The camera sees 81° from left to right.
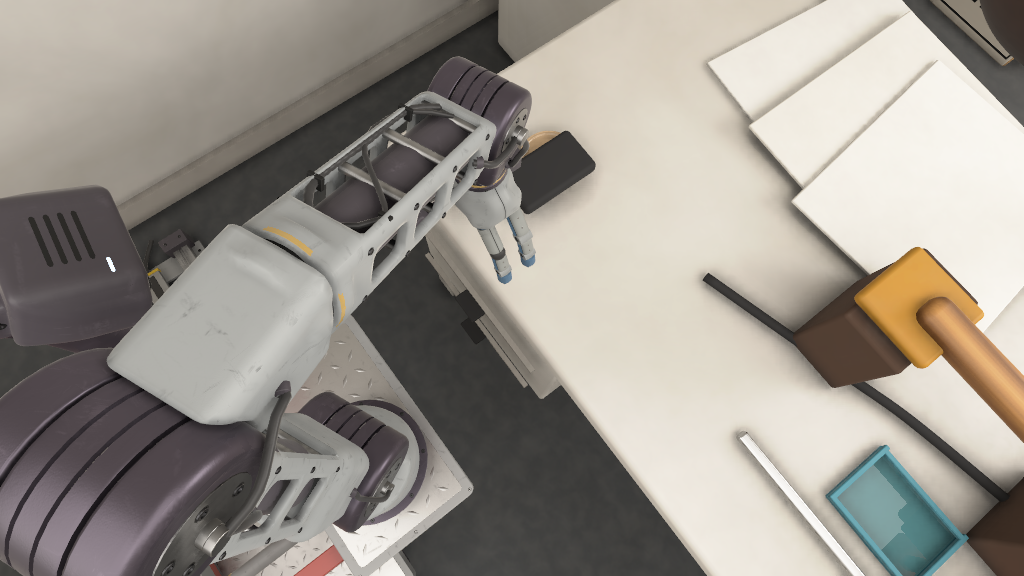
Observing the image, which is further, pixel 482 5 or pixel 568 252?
pixel 482 5

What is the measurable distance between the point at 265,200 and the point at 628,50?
1179 mm

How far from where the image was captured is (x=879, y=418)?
0.91 m

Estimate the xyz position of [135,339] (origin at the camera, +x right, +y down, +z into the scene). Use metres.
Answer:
(-0.189, 0.026, 0.304)

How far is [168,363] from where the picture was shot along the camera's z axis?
11.85 inches

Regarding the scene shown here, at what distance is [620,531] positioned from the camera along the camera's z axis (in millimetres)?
1558

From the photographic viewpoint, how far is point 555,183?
36.96 inches

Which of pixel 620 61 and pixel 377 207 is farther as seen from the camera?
pixel 620 61

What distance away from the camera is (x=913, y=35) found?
107.6cm

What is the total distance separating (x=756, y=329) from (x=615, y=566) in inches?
34.63

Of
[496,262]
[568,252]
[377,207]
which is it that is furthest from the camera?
[568,252]

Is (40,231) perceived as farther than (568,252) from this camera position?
No

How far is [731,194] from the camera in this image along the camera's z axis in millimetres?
1007

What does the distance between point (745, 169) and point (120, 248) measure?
911mm

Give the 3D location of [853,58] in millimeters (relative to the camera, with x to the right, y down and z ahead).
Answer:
(596, -401, 1057)

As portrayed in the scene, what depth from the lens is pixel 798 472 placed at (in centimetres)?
88.5

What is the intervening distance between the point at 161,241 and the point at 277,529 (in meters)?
1.48

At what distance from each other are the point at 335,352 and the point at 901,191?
95.6 centimetres

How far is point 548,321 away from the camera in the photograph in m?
0.94

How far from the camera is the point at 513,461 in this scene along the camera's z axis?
5.241 ft

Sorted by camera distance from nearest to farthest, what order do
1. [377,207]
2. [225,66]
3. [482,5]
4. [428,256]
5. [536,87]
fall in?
[377,207]
[536,87]
[428,256]
[225,66]
[482,5]

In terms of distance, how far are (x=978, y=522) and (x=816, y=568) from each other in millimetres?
249

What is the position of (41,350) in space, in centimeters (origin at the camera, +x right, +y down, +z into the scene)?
(-127.3, 16.9, 163.8)
